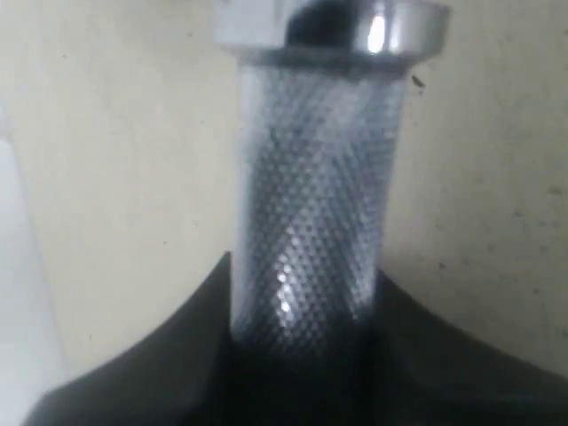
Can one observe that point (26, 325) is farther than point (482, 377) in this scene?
Yes

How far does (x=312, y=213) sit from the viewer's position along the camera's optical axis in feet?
0.247

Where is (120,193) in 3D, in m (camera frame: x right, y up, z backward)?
(-0.076, 0.000, -0.206)

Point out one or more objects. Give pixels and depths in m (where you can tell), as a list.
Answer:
- dumbbell bar [310,221]: 0.076 m
- chrome collar [372,27]

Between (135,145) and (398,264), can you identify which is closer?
(398,264)

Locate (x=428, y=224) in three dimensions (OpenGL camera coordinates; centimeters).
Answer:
(3.6, -0.8, -10.7)

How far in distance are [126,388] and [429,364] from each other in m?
0.044

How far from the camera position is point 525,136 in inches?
3.55

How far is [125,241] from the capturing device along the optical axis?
0.210 meters

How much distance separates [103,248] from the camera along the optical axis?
0.745 feet

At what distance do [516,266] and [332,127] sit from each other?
5.6cm

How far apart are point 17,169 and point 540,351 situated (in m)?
0.306

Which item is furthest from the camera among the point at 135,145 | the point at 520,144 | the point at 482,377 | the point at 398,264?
the point at 135,145

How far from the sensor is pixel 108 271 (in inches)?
8.94

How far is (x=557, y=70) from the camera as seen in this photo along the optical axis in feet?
0.277

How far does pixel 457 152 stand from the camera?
100mm

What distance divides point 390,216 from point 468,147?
1.03 inches

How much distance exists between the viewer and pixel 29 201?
0.937 feet
